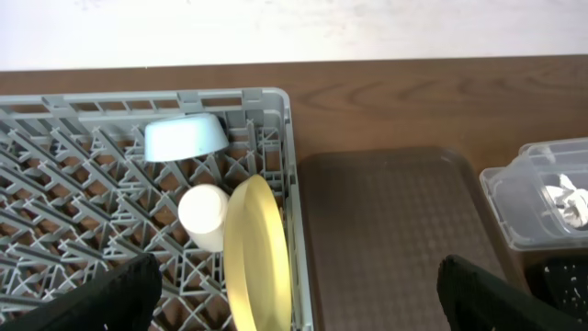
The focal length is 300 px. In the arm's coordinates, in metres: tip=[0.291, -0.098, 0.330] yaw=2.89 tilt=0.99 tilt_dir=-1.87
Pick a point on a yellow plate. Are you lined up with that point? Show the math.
Yellow plate: pixel (257, 248)
Going straight down, the gripper lands at: (276, 320)
Offset right in the picture ≈ -0.023 m
Offset up in the picture ≈ 0.065 m
Picture right, in the arm's axes = (cos(yaw), sin(yaw)) = (cos(2.89), sin(2.89)) = (-0.969, 0.249)
Picture up, in the arm's axes = (-sin(yaw), cos(yaw)) = (-0.249, -0.969)
Move = offset right · picture right + offset up · picture up = -0.023 · (-0.969, 0.249) + 0.065 · (-0.249, -0.969) = (0.006, -0.069) m
Goal = tip + move = (0.291, -0.098) + (0.006, -0.069) = (0.297, -0.167) m
Distance to move = √(0.006² + (-0.069)²) = 0.069 m
Lined up (within 0.02 m)? 0.069 ≥ 0.02, so no
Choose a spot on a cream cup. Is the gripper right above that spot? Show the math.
Cream cup: pixel (204, 216)
Going straight down, the gripper lands at: (276, 320)
Offset right in the picture ≈ -0.085 m
Offset up in the picture ≈ 0.102 m
Picture right, in the arm's axes = (cos(yaw), sin(yaw)) = (cos(2.89), sin(2.89)) = (-0.969, 0.249)
Picture up, in the arm's axes = (-sin(yaw), cos(yaw)) = (-0.249, -0.969)
Move = offset right · picture right + offset up · picture up = -0.085 · (-0.969, 0.249) + 0.102 · (-0.249, -0.969) = (0.057, -0.120) m
Goal = tip + move = (0.291, -0.098) + (0.057, -0.120) = (0.348, -0.218) m
Distance to move = √(0.057² + (-0.120)²) = 0.133 m
Lined up (within 0.02 m)? 0.133 ≥ 0.02, so no
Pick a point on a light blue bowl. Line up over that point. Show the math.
Light blue bowl: pixel (186, 138)
Going straight down, the gripper lands at: (276, 320)
Offset right in the picture ≈ -0.126 m
Offset up in the picture ≈ 0.209 m
Picture right, in the arm's axes = (cos(yaw), sin(yaw)) = (cos(2.89), sin(2.89)) = (-0.969, 0.249)
Picture up, in the arm's axes = (-sin(yaw), cos(yaw)) = (-0.249, -0.969)
Move = offset right · picture right + offset up · picture up = -0.126 · (-0.969, 0.249) + 0.209 · (-0.249, -0.969) = (0.070, -0.234) m
Goal = tip + move = (0.291, -0.098) + (0.070, -0.234) = (0.361, -0.332) m
Distance to move = √(0.070² + (-0.234)²) = 0.244 m
Lined up to begin with (within 0.02 m)? 0.244 ≥ 0.02, so no
